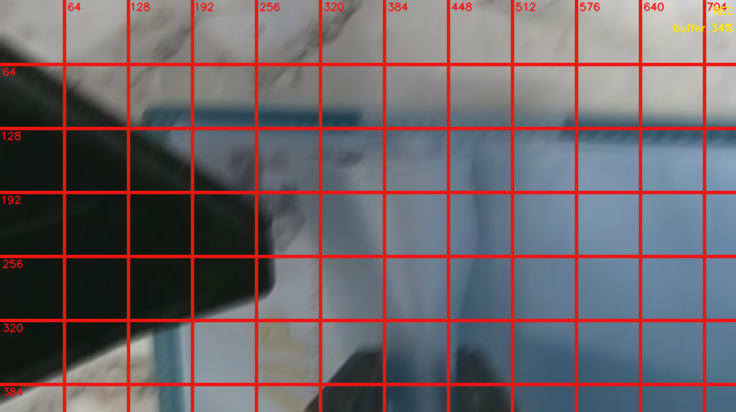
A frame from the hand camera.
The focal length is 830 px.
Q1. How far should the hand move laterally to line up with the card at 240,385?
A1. 1.7 inches left.

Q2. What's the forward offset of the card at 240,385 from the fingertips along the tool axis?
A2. ~0.8 inches.

